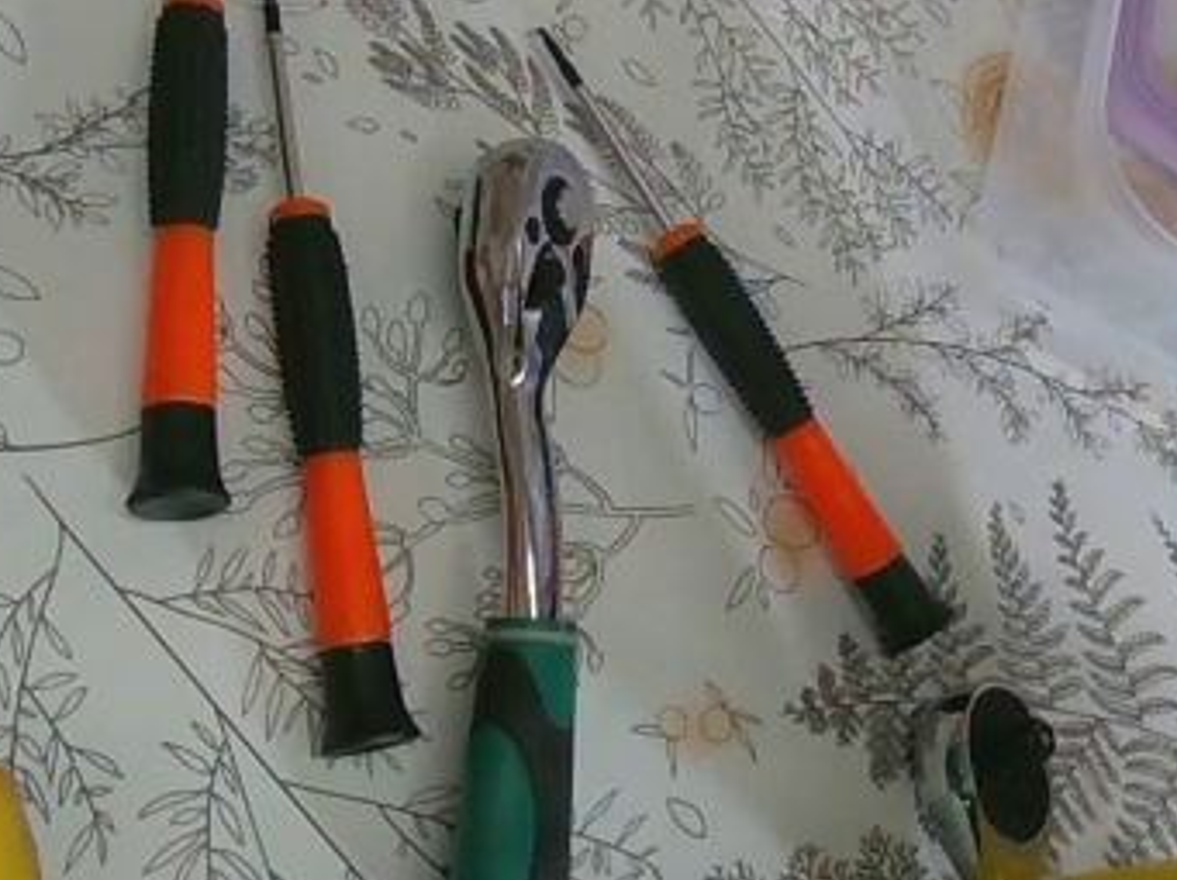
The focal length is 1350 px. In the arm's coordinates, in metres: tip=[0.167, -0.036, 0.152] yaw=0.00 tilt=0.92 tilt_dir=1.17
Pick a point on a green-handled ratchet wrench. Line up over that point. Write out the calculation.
Green-handled ratchet wrench: pixel (512, 640)
Going straight down, the gripper lands at: (292, 838)
Offset right in the picture: about 0.030 m
Offset up in the picture: about 0.030 m
Picture right, in the arm's axes = (cos(yaw), sin(yaw)) = (cos(0.00), sin(0.00)) = (1.000, 0.000)
Picture up, in the arm's axes = (-sin(yaw), cos(yaw)) = (0.000, 1.000)
Move = offset right * picture right + offset up * picture up = 0.030 * (1.000, 0.000) + 0.030 * (0.000, 1.000) = (0.030, 0.030) m
Target = tip + move = (0.167, -0.036) + (0.030, 0.030) = (0.197, -0.006) m
Distance to move = sqrt(0.030^2 + 0.030^2) = 0.042 m
Lined up before moving (within 0.02 m)? 0.042 >= 0.02, so no
